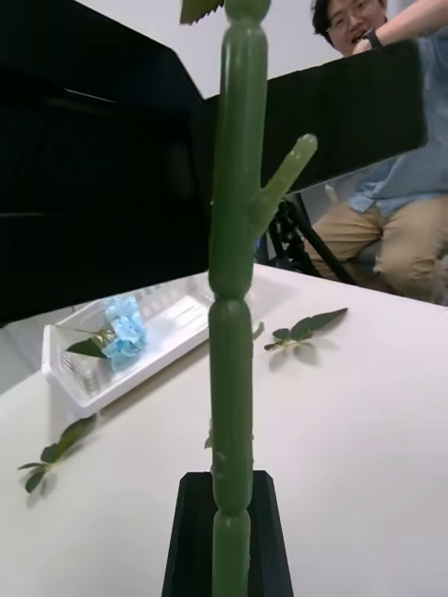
Need to know how much deeper the spot at pixel (32, 358) is than the spot at pixel (320, 270). I need it in cm. Leave out the unit.
85.4
